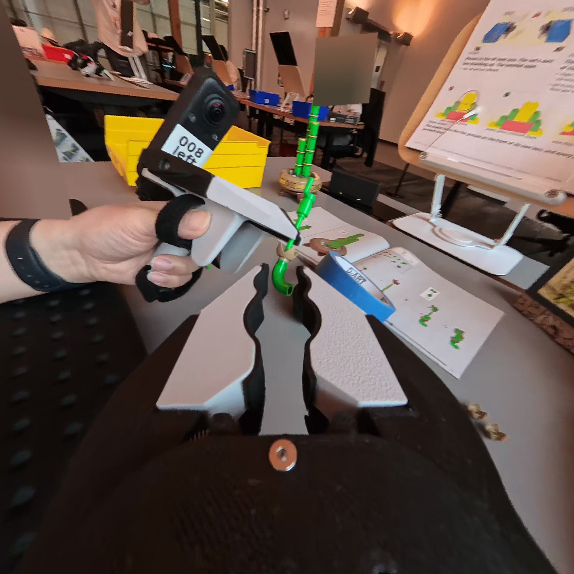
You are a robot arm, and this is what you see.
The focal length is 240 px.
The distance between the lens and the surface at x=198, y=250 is 17.0 centimeters.
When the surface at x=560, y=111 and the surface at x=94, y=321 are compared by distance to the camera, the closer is the surface at x=94, y=321.
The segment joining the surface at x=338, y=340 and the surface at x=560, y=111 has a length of 50.2 centimeters.
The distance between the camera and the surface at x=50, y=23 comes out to 412.3 centimeters.
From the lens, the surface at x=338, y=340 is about 8.3 centimeters away.
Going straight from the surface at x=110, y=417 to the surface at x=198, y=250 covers 12.6 centimeters.
